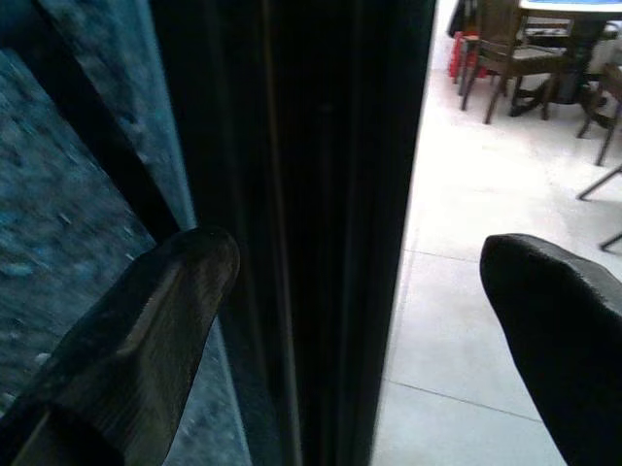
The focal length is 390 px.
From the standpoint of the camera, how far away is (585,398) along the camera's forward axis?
0.068 m

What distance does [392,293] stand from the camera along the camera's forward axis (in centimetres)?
16.7

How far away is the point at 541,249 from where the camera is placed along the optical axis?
0.082m

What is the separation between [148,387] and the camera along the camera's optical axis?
6.2 cm

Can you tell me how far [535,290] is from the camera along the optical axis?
80 mm

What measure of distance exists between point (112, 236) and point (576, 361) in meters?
0.107

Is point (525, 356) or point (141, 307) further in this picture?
point (525, 356)

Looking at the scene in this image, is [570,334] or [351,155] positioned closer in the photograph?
[570,334]

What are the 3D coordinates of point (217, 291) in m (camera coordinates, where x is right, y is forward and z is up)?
(-0.021, 0.088, -0.014)

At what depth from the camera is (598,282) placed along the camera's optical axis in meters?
0.067

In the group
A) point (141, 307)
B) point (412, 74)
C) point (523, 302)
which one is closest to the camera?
point (141, 307)

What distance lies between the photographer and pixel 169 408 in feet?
0.218

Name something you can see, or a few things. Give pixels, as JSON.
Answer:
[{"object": "fridge door", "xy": [311, 194]}]

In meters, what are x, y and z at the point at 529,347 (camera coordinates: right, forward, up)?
(0.046, 0.083, -0.025)

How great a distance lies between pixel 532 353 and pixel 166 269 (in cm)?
7.5

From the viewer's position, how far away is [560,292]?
7.2 cm

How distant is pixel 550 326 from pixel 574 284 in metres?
0.012

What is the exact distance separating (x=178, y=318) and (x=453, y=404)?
969mm
